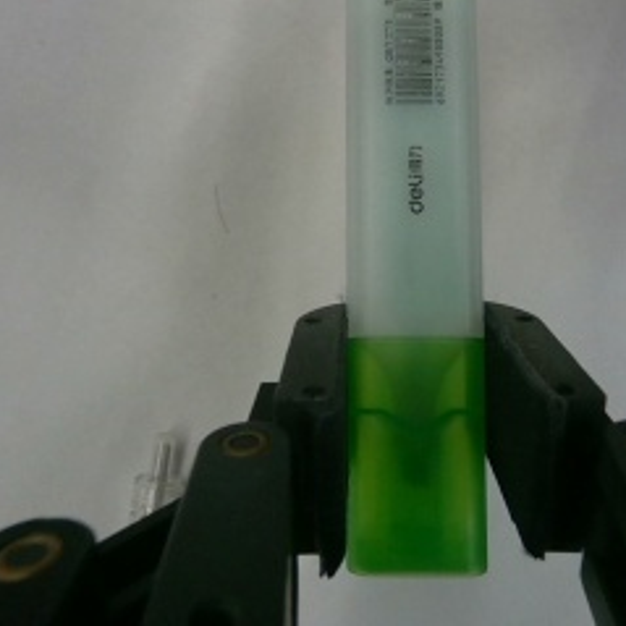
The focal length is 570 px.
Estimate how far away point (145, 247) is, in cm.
16.2
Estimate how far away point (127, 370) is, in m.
0.158
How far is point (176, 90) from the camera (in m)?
0.168
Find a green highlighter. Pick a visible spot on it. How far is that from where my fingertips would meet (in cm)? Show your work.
Where the fingertips would meet: at (415, 349), depth ≈ 11.4 cm
Green highlighter: at (415, 263), depth ≈ 8.2 cm
Forward = object depth - fingertip depth = 8.2 - 11.4 = -3.2 cm
Right of the fingertips ≈ -0.3 cm
Down from the fingertips ≈ -1.5 cm
Distance = √(forward² + right² + down²) = √((-3.2)² + (-0.3)² + (-1.5)²) = 3.5 cm
